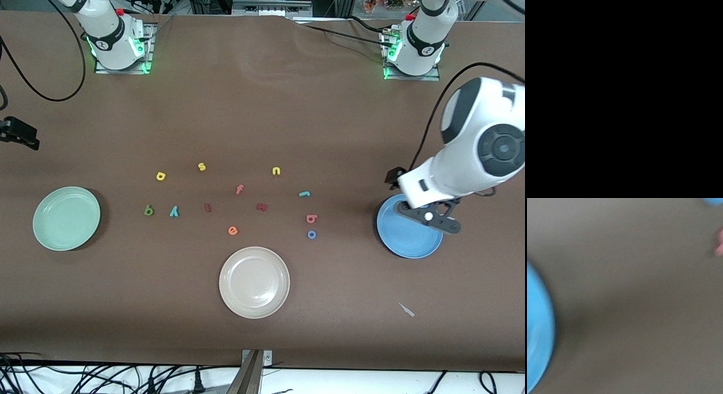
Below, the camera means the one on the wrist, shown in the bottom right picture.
The range from the camera to point column 538, row 299 is 14.7 inches.
The photo places point column 658, row 388 at a depth of 17.3 inches.
Taking depth into account, point column 527, row 364 and point column 569, row 244 are 5.1 inches apart.
The z-distance from the camera to point column 527, row 364 is 15.3 inches.
The estimated distance from point column 629, row 219 to point column 552, row 291 is 4.1 inches.
The distance from the camera to point column 569, row 244 is 15.2 inches.
